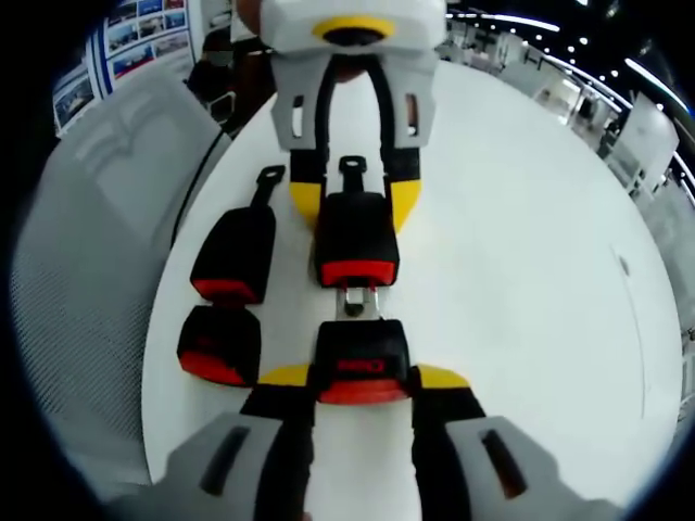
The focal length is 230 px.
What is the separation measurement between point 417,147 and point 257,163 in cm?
19.5

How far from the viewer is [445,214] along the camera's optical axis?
192mm

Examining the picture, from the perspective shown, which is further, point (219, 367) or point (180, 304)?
point (180, 304)

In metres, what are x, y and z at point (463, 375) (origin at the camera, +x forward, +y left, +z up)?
(0.124, -0.071, -0.071)

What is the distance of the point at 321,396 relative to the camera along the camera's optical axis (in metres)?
0.101

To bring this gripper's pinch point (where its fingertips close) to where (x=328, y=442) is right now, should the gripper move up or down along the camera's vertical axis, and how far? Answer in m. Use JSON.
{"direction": "down", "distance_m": 0.042}

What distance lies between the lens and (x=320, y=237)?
143mm

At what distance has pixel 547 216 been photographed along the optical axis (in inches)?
7.92

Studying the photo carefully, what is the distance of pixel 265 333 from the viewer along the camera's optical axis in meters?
0.139

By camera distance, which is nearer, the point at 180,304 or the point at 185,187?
the point at 180,304

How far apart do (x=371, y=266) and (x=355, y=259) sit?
10mm

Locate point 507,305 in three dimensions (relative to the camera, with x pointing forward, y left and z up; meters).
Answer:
(0.147, -0.119, -0.031)

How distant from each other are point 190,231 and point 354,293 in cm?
17.6

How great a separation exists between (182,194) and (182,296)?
0.485 feet

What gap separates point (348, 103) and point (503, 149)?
276 millimetres

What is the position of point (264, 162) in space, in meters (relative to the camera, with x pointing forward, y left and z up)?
(0.237, 0.105, 0.122)

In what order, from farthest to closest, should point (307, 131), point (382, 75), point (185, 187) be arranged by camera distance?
1. point (185, 187)
2. point (307, 131)
3. point (382, 75)

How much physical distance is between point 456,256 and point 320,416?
0.150 m

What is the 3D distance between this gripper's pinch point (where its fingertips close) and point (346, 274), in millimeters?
59

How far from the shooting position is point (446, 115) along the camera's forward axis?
0.324 m

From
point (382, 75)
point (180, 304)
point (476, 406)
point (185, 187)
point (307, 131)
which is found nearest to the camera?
point (476, 406)

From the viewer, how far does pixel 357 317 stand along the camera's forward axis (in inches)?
5.37

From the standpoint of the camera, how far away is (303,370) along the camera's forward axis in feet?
0.316

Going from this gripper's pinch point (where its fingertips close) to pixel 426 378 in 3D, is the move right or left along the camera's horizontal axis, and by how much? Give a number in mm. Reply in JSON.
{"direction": "right", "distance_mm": 27}

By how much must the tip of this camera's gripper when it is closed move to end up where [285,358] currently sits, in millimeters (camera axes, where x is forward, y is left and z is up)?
(6, 47, 3)

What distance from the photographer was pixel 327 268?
13.5 cm

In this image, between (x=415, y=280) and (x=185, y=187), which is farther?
(x=185, y=187)
